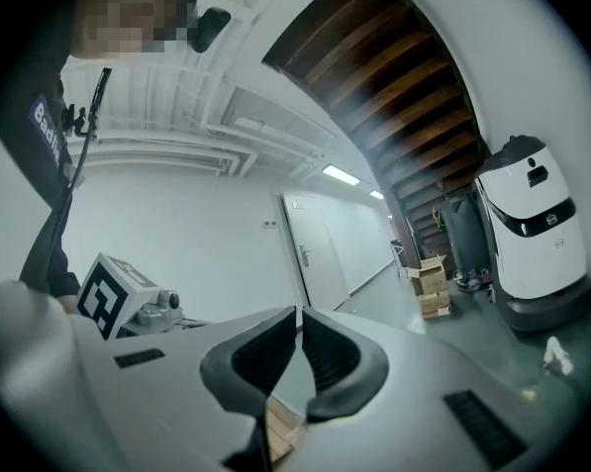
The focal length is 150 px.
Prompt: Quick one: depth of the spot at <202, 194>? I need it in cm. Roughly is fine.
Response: 155 centimetres

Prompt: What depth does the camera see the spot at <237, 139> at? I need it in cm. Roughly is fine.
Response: 159 centimetres

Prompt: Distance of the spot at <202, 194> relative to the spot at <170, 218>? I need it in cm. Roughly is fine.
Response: 46 centimetres

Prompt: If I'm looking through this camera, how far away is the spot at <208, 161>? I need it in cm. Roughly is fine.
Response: 162 centimetres

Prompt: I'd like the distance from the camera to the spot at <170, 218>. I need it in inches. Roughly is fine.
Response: 50 inches

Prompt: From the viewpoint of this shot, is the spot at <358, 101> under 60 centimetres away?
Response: no

